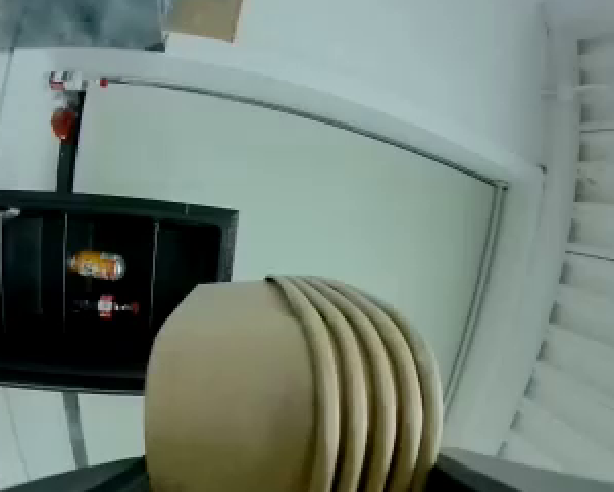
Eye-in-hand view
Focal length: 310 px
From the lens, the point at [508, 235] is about 1.73 meters away.
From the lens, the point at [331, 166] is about 1.39 meters away.
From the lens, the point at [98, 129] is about 1.02 meters away.
